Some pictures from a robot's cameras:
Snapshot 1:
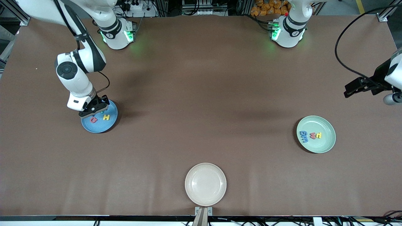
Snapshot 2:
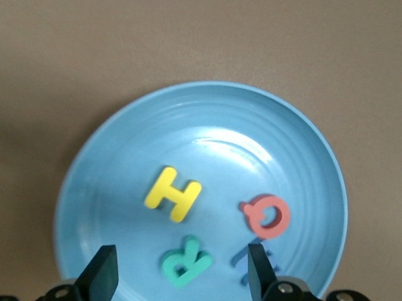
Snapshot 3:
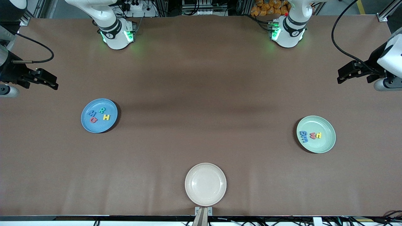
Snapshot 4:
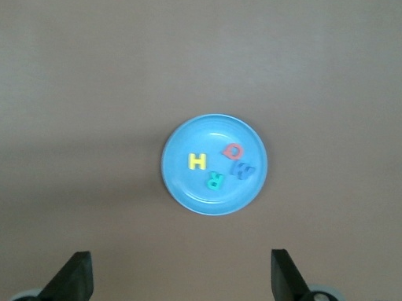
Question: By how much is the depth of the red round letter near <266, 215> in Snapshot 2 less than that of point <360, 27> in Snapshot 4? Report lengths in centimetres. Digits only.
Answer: 33

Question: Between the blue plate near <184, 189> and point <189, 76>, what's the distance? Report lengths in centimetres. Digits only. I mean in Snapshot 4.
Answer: 22

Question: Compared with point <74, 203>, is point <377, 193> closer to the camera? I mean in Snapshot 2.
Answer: no

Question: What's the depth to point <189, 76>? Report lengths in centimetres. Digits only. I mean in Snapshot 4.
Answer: 57

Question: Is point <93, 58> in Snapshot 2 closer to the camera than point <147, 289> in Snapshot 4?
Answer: yes

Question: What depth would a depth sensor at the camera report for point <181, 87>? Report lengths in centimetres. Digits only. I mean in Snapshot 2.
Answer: 19

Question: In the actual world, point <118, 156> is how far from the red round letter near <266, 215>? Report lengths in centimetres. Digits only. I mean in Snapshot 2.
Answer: 12

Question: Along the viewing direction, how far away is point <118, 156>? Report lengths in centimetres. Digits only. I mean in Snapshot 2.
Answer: 20

